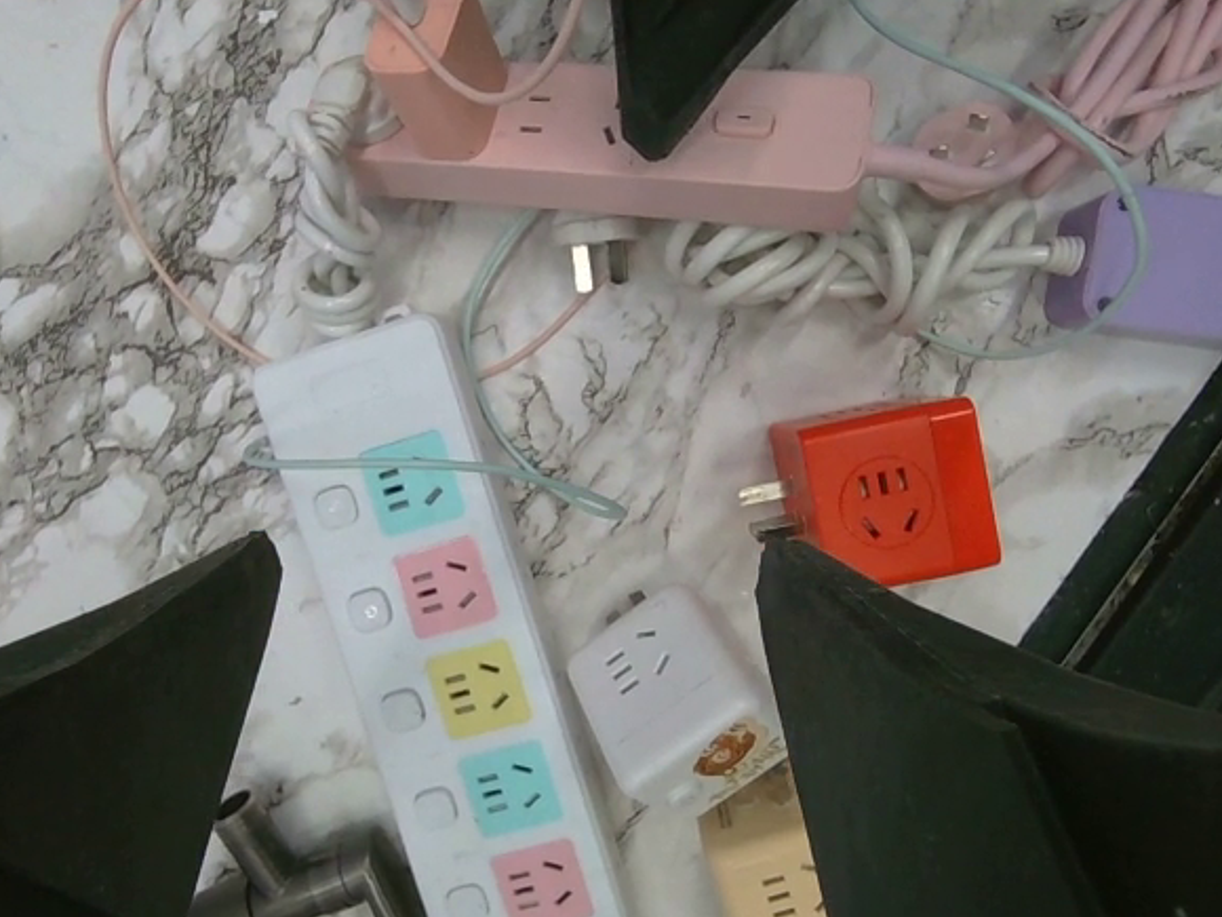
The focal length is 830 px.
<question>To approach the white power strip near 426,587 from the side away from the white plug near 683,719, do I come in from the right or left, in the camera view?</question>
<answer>left</answer>
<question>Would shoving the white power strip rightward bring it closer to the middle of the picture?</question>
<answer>yes</answer>
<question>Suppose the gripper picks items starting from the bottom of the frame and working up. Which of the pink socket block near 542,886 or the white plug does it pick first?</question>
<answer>the pink socket block</answer>
